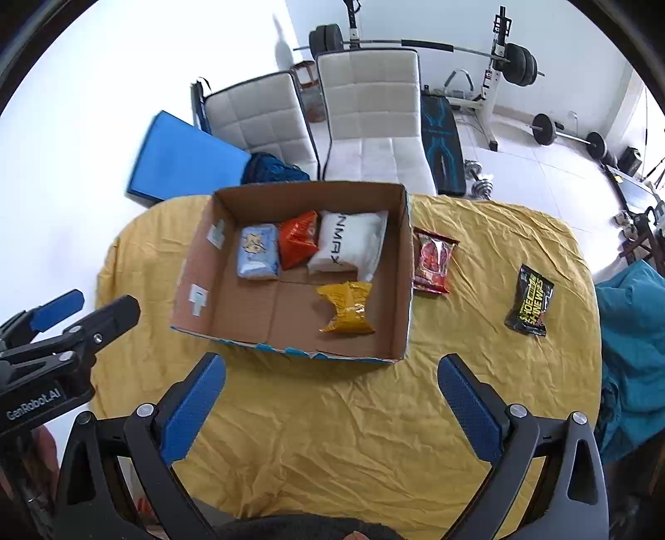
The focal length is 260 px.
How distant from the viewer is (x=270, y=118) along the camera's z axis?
0.763m

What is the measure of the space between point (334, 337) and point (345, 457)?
0.186 meters

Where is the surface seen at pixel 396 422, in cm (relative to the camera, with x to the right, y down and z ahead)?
(9.4, 19.9, 31.7)

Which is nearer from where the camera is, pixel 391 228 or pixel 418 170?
pixel 391 228

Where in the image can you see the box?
[405,266]

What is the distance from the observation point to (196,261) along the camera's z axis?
1.219 feet

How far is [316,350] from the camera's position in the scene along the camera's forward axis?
375 mm

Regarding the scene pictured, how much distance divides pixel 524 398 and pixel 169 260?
2.398 ft

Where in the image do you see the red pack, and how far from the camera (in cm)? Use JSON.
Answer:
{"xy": [433, 263], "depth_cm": 37.3}

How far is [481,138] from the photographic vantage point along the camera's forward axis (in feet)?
4.549

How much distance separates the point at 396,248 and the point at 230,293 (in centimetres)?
29.3

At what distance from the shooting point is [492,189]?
3.673 feet

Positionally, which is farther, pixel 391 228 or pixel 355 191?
pixel 391 228

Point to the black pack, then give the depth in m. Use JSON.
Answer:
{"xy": [530, 300], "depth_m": 0.324}

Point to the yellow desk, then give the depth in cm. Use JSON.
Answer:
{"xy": [333, 416], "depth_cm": 33.6}

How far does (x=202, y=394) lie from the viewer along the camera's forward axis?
0.083 m

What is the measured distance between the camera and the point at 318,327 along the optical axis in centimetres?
38.5

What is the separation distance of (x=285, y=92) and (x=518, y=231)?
31.00 inches

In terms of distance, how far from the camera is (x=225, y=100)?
2.251 feet

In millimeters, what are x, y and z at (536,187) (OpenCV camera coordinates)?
(1333, -610, 1169)
